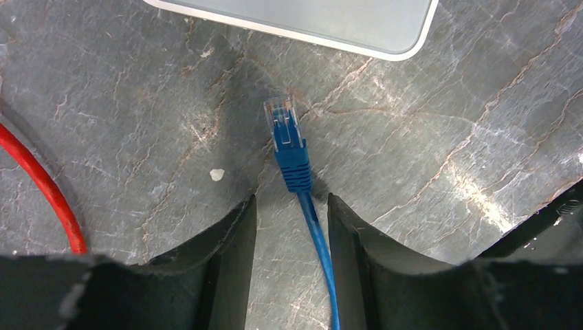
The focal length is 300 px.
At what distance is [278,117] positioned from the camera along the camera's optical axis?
13.4 cm

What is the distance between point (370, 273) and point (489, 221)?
0.477ft

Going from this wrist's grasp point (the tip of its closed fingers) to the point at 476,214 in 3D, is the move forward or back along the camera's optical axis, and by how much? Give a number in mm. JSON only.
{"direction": "forward", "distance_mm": 20}

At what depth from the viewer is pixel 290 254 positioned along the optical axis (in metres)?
0.168

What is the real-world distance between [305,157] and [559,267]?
0.108m

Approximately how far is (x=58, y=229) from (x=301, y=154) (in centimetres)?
12.8

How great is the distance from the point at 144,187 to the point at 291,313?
11.7cm

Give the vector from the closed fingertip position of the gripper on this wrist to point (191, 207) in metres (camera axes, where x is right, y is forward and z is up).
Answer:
(-0.051, 0.001, -0.002)

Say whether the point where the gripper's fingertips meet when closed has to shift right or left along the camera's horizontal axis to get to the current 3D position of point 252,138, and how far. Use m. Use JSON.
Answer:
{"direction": "left", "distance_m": 0.018}

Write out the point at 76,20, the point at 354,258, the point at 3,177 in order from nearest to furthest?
the point at 354,258 < the point at 76,20 < the point at 3,177

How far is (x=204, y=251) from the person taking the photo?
0.080 m

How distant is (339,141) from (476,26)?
3.04 inches

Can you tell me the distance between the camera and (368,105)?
0.138 metres

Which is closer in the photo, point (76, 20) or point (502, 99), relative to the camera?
point (76, 20)

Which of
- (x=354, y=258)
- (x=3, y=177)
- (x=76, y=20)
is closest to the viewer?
(x=354, y=258)

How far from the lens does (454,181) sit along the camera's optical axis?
0.159 m

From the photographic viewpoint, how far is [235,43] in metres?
0.123

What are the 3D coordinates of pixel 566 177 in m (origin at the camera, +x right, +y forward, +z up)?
(0.151, 0.165, -0.006)

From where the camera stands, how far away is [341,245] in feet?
0.323

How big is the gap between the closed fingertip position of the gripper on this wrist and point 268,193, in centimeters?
1.3

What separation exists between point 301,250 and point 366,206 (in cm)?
4.4

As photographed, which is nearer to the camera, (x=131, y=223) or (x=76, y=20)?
(x=76, y=20)

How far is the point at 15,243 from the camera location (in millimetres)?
149

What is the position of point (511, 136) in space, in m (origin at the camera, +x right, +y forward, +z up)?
(0.110, 0.151, 0.015)

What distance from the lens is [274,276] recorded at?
17.3 cm

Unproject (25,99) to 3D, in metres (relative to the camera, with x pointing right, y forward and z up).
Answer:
(-0.113, 0.123, 0.028)
